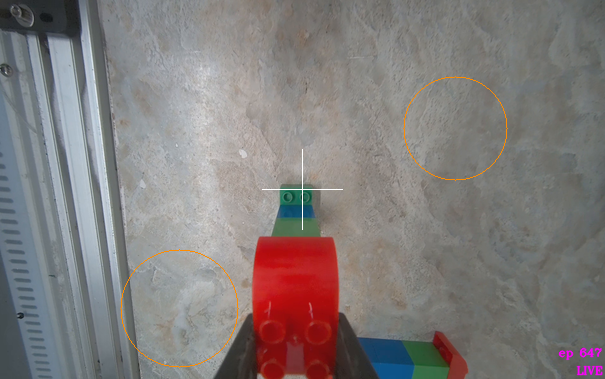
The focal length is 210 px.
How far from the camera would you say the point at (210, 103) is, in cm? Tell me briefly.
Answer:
Around 19.4 cm.
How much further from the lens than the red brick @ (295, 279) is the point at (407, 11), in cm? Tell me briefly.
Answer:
I'd say 10.5 cm.
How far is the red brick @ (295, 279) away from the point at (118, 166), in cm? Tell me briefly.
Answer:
Somewhere around 22.7 cm.
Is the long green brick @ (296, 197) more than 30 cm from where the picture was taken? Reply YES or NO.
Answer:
NO.
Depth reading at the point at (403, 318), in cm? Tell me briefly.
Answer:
Roughly 24.3 cm.
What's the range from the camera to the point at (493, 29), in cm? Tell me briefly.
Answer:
Its depth is about 18.5 cm.
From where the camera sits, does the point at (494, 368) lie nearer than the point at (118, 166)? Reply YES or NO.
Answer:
NO.
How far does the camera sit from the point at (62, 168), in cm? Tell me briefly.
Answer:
Approximately 20.4 cm.
